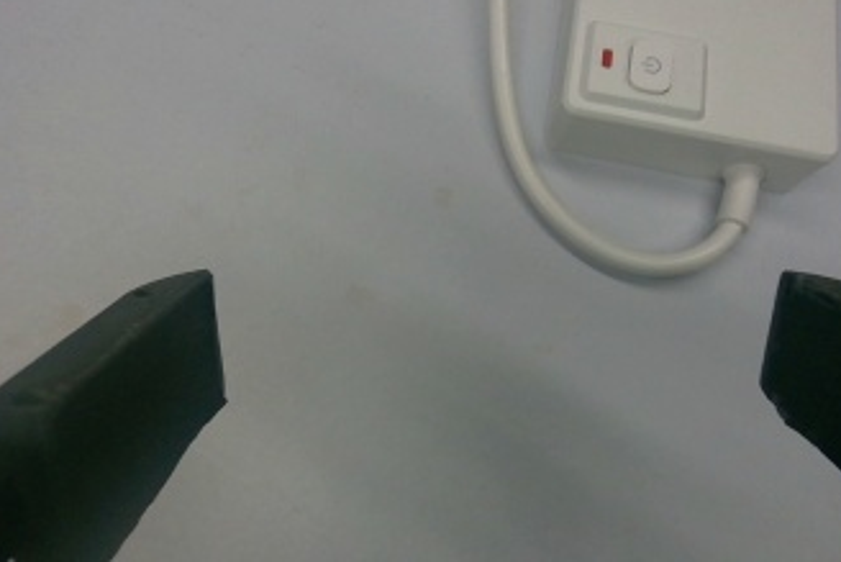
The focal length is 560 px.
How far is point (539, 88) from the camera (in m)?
0.196
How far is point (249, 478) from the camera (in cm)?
15.7
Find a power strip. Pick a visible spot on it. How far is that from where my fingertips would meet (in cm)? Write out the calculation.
Where the fingertips would meet: at (481, 286), depth ≈ 11.2 cm
Power strip: at (696, 88), depth ≈ 16.8 cm
Ahead = object depth - fingertip depth = 16.8 - 11.2 = 5.6 cm
Right of the fingertips ≈ 7.0 cm
Down from the fingertips ≈ -5.6 cm
Straight-line distance = sqrt(ahead^2 + right^2 + down^2) = sqrt(5.6^2 + 7.0^2 + (-5.6)^2) = 10.6 cm
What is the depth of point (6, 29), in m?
0.195
